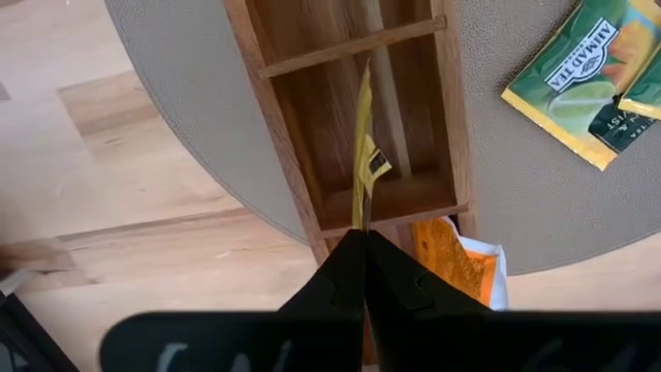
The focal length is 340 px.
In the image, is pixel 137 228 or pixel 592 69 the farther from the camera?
pixel 137 228

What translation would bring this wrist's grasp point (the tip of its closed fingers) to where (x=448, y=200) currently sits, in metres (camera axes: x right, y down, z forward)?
(0.043, -0.014, 0.044)

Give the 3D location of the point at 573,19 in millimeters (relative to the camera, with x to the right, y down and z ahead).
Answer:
(108, -76, 149)

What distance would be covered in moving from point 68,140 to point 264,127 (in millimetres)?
123

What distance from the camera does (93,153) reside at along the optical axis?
0.671 feet

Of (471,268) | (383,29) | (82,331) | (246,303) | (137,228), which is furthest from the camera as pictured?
(82,331)

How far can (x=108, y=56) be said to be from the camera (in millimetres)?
177

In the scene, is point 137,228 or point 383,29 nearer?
point 383,29

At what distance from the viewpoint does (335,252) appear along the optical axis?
0.087m

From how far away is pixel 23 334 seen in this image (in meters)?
0.271

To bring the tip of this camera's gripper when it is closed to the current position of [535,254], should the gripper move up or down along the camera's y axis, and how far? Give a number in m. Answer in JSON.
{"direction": "down", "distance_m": 0.024}

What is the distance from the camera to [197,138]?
195 mm

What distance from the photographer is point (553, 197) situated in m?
0.195

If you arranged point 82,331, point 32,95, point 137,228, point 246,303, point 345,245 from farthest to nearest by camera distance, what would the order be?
point 82,331
point 246,303
point 137,228
point 32,95
point 345,245

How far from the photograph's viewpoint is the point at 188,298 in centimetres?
25.6

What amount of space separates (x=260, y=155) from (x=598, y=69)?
176mm

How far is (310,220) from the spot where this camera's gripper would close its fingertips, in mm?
51

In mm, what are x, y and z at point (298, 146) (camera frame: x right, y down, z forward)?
(-15, -19, 151)

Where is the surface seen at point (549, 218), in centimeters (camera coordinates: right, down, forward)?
(13.2, 1.8, 20.2)

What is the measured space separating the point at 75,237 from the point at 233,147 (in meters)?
0.145

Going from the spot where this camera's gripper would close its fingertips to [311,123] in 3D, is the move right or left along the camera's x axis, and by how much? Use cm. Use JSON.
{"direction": "left", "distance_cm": 2.2}

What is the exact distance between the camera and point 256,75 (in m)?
0.128

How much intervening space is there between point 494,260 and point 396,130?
0.079 metres

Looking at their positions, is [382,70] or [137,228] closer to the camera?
[382,70]

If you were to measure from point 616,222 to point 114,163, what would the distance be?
0.310 metres

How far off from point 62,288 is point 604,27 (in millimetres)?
386

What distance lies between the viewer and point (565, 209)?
198 mm
